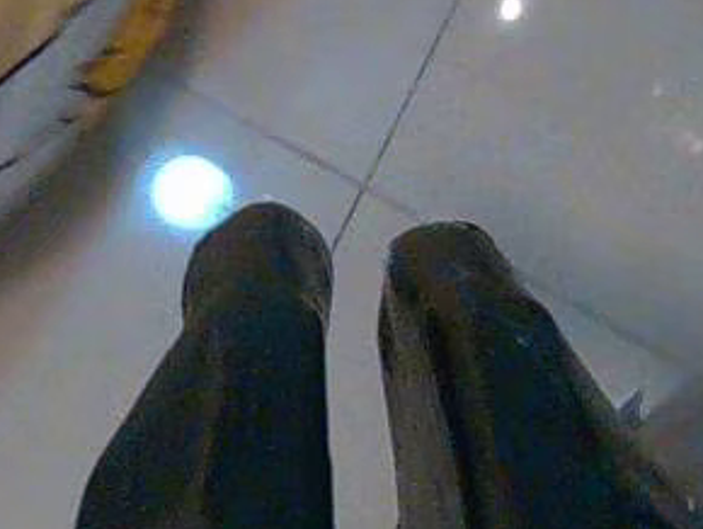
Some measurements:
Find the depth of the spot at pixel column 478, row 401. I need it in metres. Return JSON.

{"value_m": 0.070}

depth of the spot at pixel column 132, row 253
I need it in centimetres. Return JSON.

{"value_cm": 75.0}

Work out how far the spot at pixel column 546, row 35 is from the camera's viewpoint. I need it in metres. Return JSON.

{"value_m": 0.930}

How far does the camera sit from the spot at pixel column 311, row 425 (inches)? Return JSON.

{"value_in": 2.7}

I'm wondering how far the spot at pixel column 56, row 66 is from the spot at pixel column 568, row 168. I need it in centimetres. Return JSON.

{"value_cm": 52.4}

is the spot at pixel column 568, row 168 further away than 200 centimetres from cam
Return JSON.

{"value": false}

